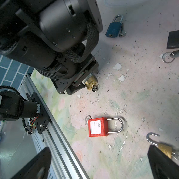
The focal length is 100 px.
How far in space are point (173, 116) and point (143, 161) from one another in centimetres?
9.3

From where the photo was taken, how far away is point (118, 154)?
0.20m

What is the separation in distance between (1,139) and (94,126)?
70.8cm

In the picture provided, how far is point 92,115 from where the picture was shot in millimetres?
271

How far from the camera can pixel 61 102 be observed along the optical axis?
36.9 centimetres

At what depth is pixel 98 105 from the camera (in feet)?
0.87

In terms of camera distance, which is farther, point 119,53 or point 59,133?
point 59,133

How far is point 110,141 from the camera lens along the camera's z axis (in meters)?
0.22

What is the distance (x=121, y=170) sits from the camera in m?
0.19

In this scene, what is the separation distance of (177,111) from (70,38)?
198mm

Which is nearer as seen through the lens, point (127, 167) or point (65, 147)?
point (127, 167)

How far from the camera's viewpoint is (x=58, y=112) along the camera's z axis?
36.9cm

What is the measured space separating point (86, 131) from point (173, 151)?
0.621ft

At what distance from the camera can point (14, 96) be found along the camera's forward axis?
0.36m

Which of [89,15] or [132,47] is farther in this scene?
[132,47]

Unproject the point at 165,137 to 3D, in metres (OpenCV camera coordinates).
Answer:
(0.133, 0.079, 0.161)

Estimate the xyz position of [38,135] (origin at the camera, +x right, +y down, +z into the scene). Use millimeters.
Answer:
(-198, 170, 407)
